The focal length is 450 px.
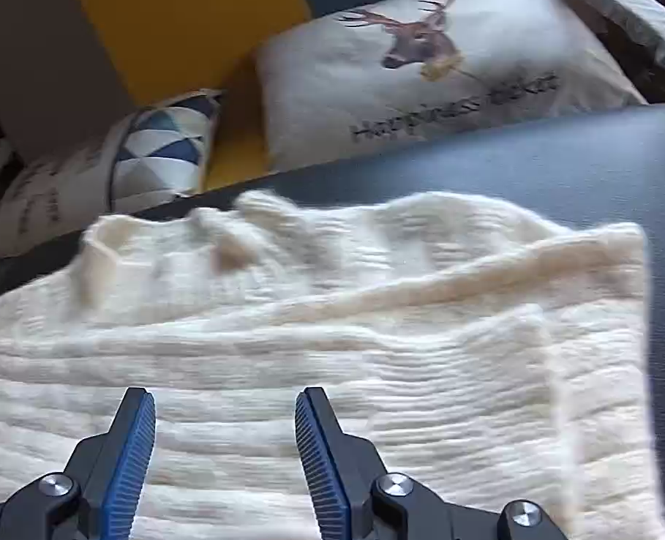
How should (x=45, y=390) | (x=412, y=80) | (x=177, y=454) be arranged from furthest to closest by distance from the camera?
1. (x=412, y=80)
2. (x=45, y=390)
3. (x=177, y=454)

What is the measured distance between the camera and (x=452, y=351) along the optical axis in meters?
0.179

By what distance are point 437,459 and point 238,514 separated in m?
0.076

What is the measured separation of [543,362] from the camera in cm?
16.2

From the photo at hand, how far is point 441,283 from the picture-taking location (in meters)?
0.198

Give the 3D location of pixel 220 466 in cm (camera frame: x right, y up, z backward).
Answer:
(-4.3, -8.0, -16.8)

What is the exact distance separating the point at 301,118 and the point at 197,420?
18.01 inches

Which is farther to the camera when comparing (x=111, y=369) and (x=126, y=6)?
(x=126, y=6)

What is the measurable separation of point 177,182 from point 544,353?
1.832ft

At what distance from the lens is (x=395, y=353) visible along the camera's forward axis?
18.5 cm

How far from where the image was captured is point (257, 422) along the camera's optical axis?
7.04 inches

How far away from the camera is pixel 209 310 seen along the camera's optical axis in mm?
232

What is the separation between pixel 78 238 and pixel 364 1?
1.913ft

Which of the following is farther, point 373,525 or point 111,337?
point 111,337

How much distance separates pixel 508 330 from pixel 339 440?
10.7 centimetres

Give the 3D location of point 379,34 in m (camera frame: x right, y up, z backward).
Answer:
(0.077, 0.310, -0.547)

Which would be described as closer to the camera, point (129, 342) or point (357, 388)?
point (357, 388)

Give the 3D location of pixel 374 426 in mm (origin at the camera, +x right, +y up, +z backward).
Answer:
(18, -58, -165)

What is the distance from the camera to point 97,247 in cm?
27.0

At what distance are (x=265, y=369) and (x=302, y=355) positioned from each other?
0.059 ft

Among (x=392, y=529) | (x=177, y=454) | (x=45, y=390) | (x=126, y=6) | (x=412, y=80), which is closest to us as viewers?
(x=392, y=529)

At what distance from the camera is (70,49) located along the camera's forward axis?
27.61 inches

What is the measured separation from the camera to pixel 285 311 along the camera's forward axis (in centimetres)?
21.1
